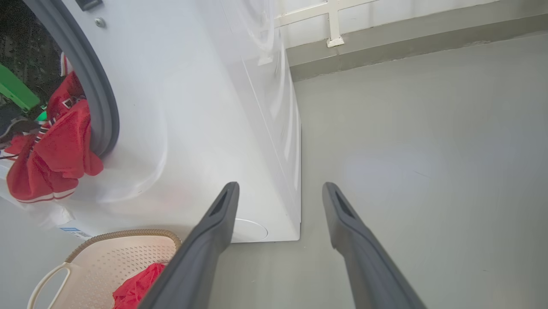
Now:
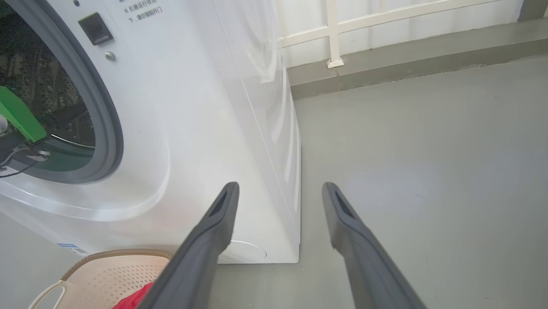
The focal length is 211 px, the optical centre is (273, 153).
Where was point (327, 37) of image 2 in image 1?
[326, 14]
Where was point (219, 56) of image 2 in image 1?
[214, 16]
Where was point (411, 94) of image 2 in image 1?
[413, 73]
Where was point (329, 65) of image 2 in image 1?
[329, 44]
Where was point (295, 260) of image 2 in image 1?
[296, 237]
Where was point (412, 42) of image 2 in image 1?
[414, 19]
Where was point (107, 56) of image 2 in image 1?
[97, 22]
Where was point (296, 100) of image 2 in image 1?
[296, 81]
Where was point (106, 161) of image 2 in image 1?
[103, 136]
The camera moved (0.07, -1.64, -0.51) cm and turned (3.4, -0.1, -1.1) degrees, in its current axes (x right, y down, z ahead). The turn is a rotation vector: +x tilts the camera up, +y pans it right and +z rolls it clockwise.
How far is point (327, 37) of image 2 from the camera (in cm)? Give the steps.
Same point in image 1: (326, 14)
Lens distortion: small
Without the rotation = (326, 14) rotated by (-3.4, 0.1, 1.1) degrees = (327, 32)
Shift in y = 32 - 37 = -5 px, too small to triangulate
Depth ≈ 80.5 cm
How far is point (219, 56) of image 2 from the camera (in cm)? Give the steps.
Same point in image 1: (214, 16)
Lens distortion: small
Without the rotation = (214, 16) rotated by (-3.4, 0.1, 1.1) degrees = (219, 32)
Shift in y = 32 - 56 = -24 px
Pixels from centre = 32 - 153 = -121 px
Depth = (focal length × move down - pixels from centre × move ahead) / shift = (211 × (-1.64) - (-121) × (-0.51)) / (-24) = (-346.04 - 61.71) / (-24) = -407.75 / (-24) = 17.0 cm
